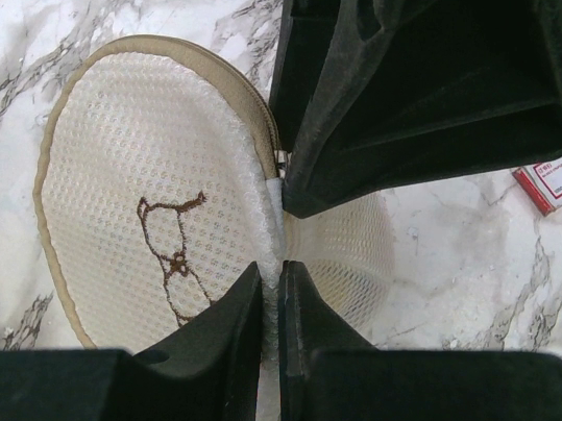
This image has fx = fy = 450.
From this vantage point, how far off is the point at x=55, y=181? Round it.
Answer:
8in
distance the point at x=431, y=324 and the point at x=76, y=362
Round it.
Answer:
12in
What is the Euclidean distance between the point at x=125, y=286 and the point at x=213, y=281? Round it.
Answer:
2in
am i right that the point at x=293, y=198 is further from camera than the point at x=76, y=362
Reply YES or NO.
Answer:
YES
